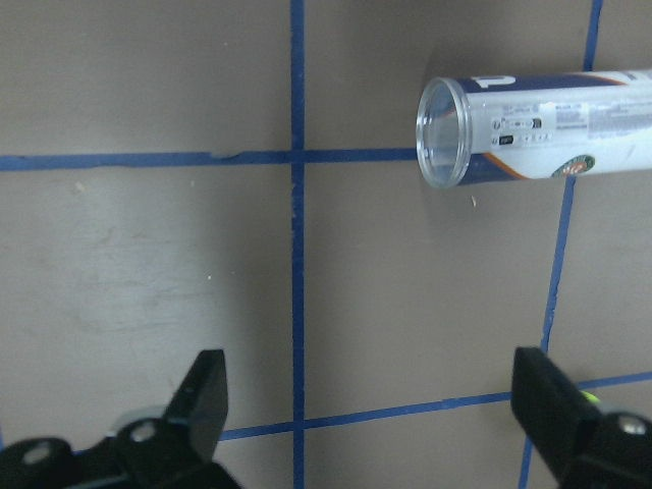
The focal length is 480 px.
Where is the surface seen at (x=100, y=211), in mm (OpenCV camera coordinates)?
(-168, -23, 341)

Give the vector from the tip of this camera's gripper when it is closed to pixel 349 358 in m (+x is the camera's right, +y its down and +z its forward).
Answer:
(0.002, 0.062, 0.259)

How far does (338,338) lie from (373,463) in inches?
5.50

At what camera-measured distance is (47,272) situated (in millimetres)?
345

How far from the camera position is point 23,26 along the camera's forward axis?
0.301 meters

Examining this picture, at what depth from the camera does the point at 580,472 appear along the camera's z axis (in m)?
0.081

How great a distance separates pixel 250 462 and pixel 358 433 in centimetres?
10.1

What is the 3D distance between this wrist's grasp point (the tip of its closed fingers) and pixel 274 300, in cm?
23.7

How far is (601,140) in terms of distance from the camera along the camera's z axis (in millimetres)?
328

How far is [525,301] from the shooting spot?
1.445 feet

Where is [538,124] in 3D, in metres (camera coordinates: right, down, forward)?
(0.136, -0.079, 0.317)

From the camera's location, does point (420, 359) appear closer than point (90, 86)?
No

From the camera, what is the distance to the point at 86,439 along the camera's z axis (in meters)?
0.387

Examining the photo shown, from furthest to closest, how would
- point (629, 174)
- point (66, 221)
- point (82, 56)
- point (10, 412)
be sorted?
point (629, 174), point (10, 412), point (66, 221), point (82, 56)

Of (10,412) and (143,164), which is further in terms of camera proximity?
(10,412)

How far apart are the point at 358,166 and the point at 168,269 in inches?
6.52

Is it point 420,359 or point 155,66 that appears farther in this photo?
point 420,359

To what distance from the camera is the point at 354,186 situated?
37.6cm

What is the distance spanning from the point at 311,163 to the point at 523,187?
0.185m

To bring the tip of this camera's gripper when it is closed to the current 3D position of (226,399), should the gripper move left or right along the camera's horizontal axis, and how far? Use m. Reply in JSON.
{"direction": "left", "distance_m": 0.045}

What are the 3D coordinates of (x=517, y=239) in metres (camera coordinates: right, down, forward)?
(0.161, -0.003, 0.421)

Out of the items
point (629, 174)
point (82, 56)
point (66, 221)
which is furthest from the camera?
point (629, 174)

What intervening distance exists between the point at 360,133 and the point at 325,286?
0.126m

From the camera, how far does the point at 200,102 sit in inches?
13.19

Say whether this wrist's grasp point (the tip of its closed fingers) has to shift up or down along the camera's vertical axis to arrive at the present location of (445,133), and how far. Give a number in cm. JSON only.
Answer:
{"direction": "up", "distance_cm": 11.8}

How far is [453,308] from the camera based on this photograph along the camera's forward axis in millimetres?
426

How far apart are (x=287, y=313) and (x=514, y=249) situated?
208 millimetres
